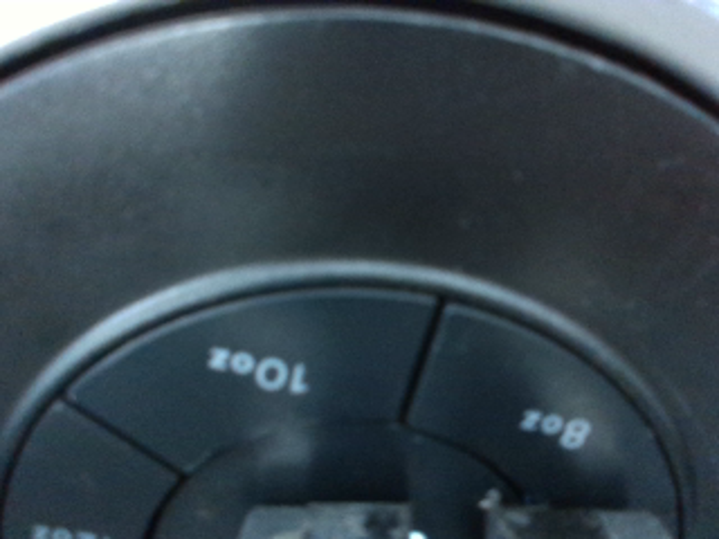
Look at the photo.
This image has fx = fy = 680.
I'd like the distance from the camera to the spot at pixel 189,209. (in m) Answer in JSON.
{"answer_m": 0.052}
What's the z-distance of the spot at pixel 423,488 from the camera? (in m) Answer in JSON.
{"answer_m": 0.064}
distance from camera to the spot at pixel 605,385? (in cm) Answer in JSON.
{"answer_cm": 5.9}
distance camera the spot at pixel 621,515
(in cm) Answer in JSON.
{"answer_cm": 6.4}
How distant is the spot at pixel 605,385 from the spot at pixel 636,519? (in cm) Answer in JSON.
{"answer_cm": 1.4}
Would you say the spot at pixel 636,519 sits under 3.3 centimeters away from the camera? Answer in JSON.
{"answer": false}
